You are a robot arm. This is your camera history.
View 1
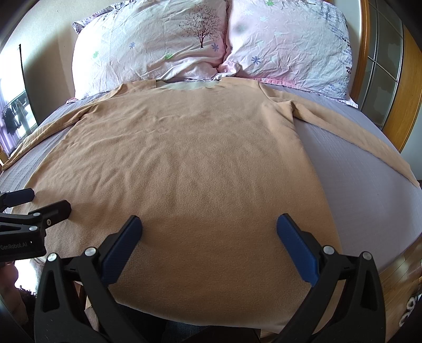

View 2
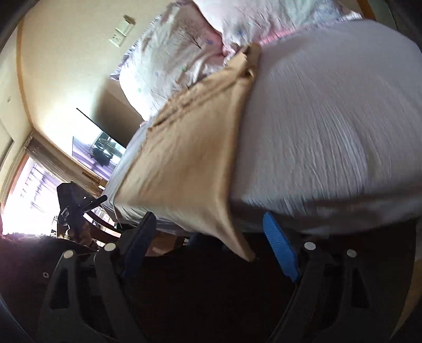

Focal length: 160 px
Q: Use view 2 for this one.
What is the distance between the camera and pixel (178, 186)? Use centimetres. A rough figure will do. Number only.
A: 21
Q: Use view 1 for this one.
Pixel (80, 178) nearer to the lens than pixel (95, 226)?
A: no
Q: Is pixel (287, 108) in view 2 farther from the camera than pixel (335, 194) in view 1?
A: yes
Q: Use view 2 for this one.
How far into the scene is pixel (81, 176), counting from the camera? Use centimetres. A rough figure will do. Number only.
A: 277
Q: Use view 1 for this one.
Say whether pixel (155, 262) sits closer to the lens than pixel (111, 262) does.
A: no
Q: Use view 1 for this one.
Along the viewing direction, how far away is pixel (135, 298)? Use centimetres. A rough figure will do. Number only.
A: 8
